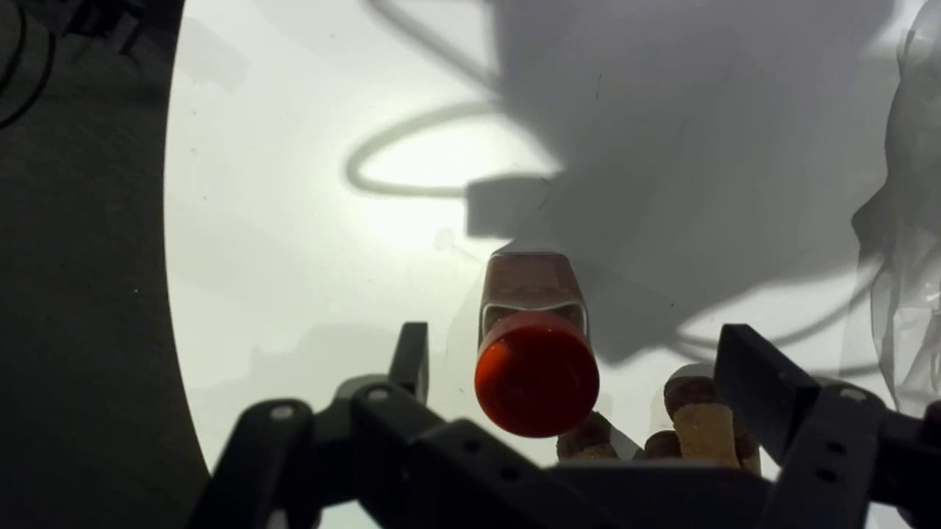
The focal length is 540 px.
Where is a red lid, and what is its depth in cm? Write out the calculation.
Position in the image: (537, 368)
Edges: (536, 311), (536, 436)
Size in pixels = 436 - 311 = 125 px
Real size ≈ 4.5 cm
Distance = focal length × real size / size in pixels = 540 × 4.5 / 125 = 19.4 cm
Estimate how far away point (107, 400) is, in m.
1.243
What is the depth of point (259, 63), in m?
0.268
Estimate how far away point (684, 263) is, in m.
0.280
